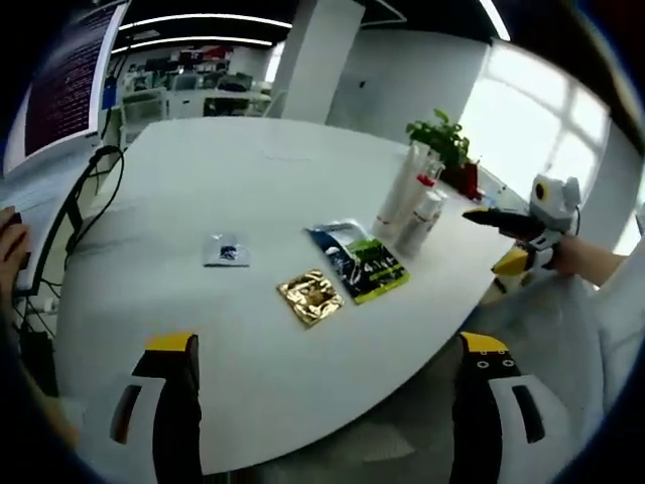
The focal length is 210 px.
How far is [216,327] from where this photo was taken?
0.622 feet

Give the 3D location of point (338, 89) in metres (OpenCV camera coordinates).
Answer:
(0.200, -2.688, 3.106)

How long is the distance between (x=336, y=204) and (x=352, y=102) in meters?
3.397

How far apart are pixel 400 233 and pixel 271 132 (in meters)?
0.669

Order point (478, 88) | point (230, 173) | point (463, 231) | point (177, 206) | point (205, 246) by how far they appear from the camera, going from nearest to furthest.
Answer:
point (205, 246)
point (177, 206)
point (230, 173)
point (463, 231)
point (478, 88)

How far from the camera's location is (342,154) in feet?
2.473

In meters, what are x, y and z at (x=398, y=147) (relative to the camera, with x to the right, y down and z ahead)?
(0.511, -0.663, 1.364)

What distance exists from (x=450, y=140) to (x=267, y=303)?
1.107 meters

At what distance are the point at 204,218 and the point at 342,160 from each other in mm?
520

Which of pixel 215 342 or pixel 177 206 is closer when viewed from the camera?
pixel 215 342

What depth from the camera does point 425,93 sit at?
2.090 meters

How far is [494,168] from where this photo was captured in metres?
1.770

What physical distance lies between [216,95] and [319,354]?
2.571 metres

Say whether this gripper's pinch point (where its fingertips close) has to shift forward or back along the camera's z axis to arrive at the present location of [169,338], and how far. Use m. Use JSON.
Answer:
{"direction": "back", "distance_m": 0.045}

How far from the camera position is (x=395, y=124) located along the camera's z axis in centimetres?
258.4

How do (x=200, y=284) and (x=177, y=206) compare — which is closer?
(x=200, y=284)

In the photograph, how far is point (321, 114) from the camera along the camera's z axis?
9.199 ft

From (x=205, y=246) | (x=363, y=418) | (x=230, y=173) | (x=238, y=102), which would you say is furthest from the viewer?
(x=238, y=102)

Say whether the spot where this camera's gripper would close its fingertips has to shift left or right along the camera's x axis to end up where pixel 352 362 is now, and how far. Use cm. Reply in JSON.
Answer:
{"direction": "right", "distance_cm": 3.0}

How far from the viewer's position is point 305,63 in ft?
6.804

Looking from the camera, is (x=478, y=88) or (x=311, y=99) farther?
(x=311, y=99)

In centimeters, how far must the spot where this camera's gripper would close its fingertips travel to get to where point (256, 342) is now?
11.1

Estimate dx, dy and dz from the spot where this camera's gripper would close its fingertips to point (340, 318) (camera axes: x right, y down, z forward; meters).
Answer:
(0.019, 0.042, 0.121)

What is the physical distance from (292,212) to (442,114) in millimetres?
1081

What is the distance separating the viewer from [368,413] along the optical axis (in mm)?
160

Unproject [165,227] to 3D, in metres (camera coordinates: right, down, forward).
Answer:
(-0.249, -0.021, 0.261)

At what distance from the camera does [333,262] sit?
1.012ft
